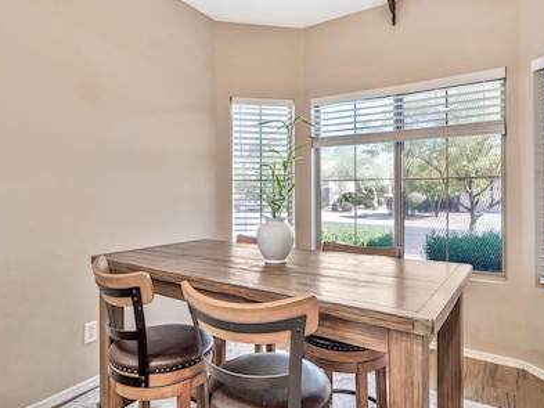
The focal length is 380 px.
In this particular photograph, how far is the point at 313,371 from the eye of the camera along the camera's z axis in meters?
1.37

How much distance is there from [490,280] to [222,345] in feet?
6.78

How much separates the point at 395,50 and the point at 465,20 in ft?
1.78

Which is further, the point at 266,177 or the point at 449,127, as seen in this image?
the point at 266,177

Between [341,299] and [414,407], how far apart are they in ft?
1.14

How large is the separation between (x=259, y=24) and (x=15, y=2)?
2024mm

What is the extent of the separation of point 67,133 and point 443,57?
277 centimetres

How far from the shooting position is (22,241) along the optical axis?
214 centimetres

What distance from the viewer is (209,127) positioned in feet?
11.3

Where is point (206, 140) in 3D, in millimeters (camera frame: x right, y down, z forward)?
(-589, -578, 3424)

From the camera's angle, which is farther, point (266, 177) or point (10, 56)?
point (266, 177)

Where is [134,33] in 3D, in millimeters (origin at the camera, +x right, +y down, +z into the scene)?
(-1011, -1257, 2780)

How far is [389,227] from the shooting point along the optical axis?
3303mm

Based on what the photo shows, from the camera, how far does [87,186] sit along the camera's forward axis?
248 centimetres

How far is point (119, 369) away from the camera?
151 cm

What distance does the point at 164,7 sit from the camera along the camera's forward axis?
301 cm

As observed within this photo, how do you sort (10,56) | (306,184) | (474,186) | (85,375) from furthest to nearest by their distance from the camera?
(306,184) → (474,186) → (85,375) → (10,56)

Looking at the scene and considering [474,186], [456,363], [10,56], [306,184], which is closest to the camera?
[456,363]

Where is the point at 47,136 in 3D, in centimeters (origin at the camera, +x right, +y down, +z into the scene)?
(-134, -41, 226)

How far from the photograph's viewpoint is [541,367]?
2608 millimetres

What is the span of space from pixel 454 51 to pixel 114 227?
285 centimetres

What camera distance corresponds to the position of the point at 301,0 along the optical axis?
10.2 feet

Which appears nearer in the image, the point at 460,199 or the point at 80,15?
the point at 80,15
